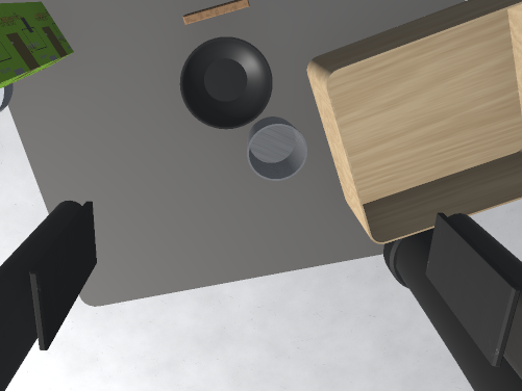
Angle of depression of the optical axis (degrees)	64
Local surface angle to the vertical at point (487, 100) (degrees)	90
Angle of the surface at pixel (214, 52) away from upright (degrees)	58
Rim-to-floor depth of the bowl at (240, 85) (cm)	2.1
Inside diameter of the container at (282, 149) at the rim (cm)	5.0
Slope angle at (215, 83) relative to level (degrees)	0
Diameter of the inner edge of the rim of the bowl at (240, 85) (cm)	7.7
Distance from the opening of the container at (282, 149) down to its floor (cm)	3.4
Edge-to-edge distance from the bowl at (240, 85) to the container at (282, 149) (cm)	0.8
